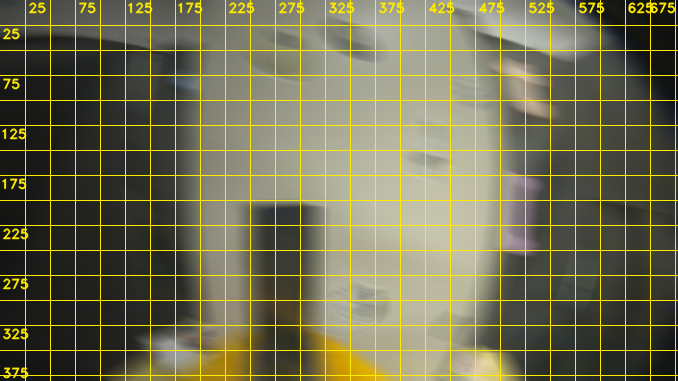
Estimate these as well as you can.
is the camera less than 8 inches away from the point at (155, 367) No
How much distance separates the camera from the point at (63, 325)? Roughly 18.2 inches
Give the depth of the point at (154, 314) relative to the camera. Roughly 33.4 inches
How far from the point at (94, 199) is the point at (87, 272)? Roughly 12.8 inches
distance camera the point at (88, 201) Roughly 26.2 inches
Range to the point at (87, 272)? Roughly 24.5 inches
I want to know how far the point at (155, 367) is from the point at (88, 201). Roughly 28.2 inches
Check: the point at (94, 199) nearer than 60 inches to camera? Yes
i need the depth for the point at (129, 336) Roughly 27.8 inches
